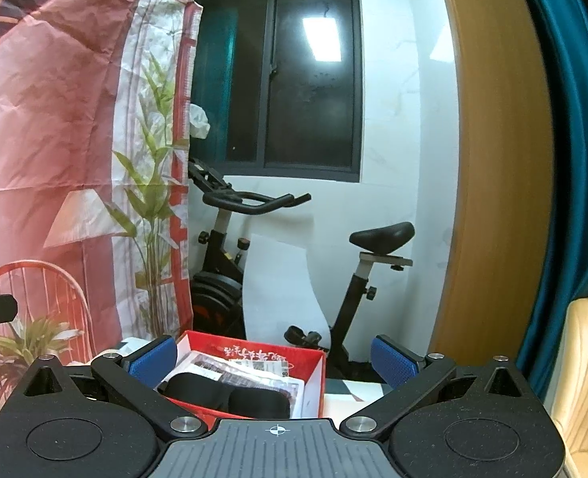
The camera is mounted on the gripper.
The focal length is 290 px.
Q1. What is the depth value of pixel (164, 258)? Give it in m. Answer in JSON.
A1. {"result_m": 0.941}

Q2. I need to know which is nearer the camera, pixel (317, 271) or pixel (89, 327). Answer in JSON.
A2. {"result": "pixel (89, 327)"}

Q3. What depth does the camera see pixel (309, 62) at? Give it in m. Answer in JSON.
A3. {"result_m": 1.437}

